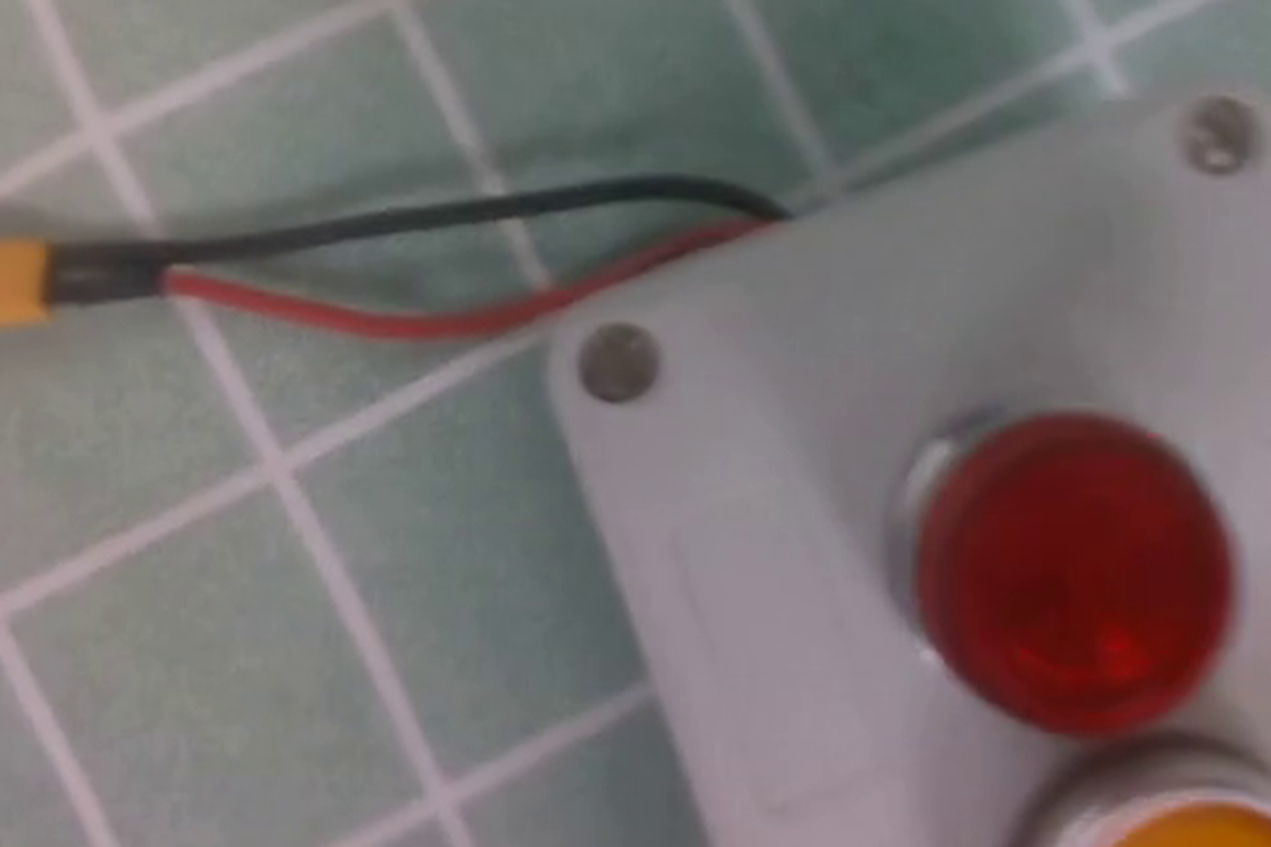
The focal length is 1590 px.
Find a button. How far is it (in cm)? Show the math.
Pixel: (1069, 565)
Endpoints: (899, 506), (1225, 628)
Size in the image = √((1225 − 899)² + (628 − 506)²) = 348 px
Physical size ≈ 2.9 cm
Depth = focal length × physical size ÷ size in the image = 1590 × 2.9 ÷ 348 = 13.2 cm
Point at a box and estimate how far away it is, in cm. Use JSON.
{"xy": [750, 463], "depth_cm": 14.2}
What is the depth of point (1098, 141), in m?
0.145
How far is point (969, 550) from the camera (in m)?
0.127
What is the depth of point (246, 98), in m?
0.203
